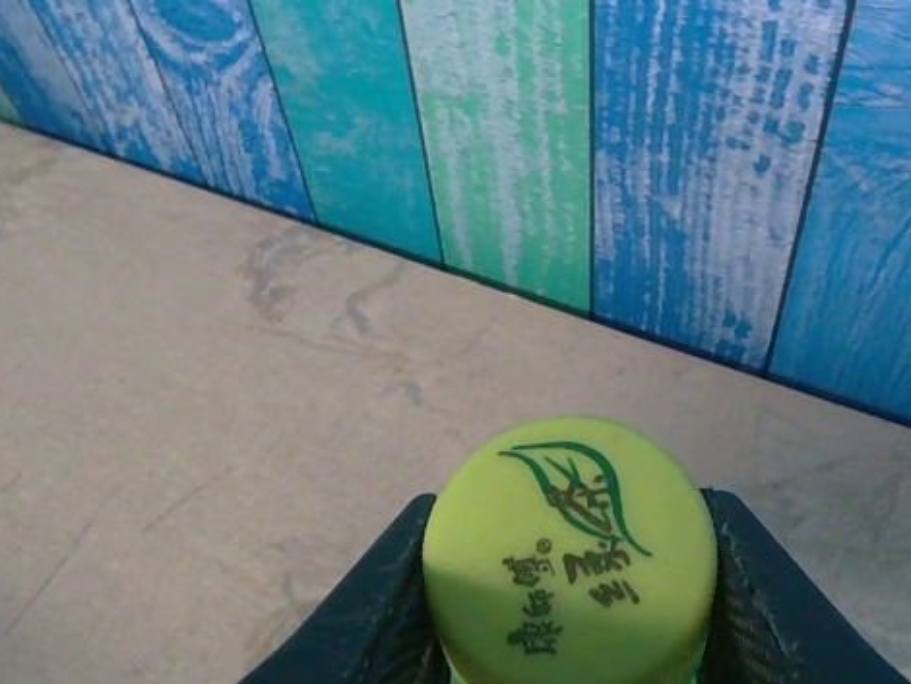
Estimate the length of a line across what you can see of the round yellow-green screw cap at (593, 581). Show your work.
Physical span ≈ 2.9 cm
Edge pixels: (425, 581), (714, 581)
Span in the image = 714 - 425 = 289 px
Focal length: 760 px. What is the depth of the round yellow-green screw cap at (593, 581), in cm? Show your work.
Distance from the camera = focal length · physical span / span in the image = 760 · 2.9 / 289 = 7.6 cm
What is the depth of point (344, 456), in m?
0.336
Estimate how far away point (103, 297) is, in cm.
41.4
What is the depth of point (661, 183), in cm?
33.2
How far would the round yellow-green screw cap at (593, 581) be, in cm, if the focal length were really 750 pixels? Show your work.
Distance from the camera = focal length · physical span / span in the image = 750 · 2.9 / 289 = 7.5 cm
